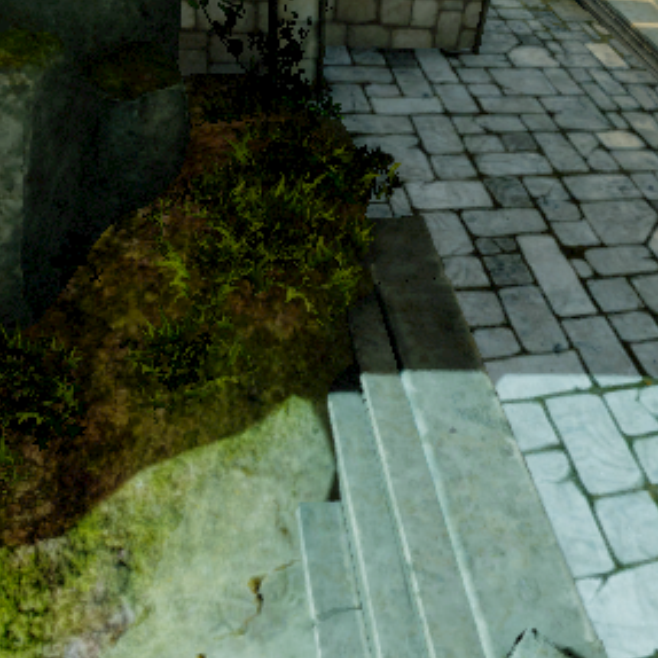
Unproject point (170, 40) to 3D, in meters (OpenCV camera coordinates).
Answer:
(-1.49, -2.80, 6.96)

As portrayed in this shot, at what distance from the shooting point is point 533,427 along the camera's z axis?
18.6 ft

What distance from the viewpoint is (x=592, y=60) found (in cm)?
1023

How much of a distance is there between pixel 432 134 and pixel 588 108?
2.46m

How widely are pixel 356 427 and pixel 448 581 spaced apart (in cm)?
141

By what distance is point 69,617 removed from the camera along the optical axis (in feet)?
17.4

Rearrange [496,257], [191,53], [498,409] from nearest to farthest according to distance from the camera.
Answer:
[498,409] < [496,257] < [191,53]

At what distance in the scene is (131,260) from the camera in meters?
6.45

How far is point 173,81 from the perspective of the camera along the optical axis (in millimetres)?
6283

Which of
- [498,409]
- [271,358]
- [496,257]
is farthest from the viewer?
[496,257]

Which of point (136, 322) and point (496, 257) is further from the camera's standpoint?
point (496, 257)

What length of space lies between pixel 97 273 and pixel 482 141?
4.57 m

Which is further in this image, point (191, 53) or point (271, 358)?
point (191, 53)

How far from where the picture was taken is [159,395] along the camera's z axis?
5755mm

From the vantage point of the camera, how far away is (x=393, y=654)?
4.83 metres

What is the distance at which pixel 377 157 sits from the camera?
7.84m

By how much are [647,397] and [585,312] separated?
99 cm

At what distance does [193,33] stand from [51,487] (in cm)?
536

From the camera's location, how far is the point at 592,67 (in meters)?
10.1

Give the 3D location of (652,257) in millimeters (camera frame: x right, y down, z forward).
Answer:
(3330, -734, 7109)

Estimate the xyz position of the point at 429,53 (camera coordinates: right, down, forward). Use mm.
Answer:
(1447, -3962, 9917)

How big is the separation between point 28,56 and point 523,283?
4420mm

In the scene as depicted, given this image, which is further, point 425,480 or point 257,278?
point 257,278
